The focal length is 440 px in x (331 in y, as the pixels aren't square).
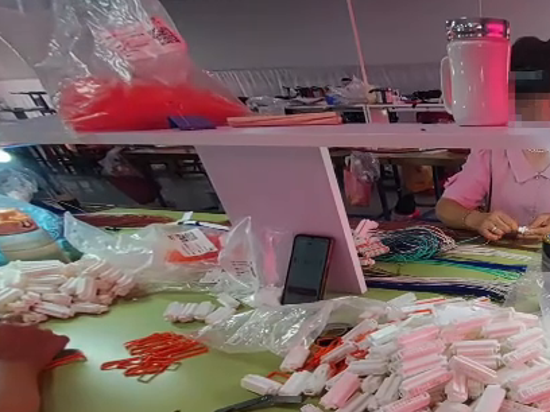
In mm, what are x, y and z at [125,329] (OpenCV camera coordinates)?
(-237, 270, 863)

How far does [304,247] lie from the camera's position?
0.82m

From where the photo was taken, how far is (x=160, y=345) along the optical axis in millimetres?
749

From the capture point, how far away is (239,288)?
0.90 meters

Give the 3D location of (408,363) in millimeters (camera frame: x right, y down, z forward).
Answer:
(120, 215, 446)

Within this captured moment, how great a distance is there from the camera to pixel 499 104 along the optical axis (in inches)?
22.71

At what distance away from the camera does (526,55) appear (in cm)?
97.8

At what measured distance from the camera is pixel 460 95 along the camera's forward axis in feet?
1.95

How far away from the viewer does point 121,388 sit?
25.90 inches

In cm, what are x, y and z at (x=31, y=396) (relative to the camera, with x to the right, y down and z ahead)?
(-27.9, 30.6, 65.0)

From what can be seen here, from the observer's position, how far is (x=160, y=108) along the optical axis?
81.3cm

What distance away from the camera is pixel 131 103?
820mm
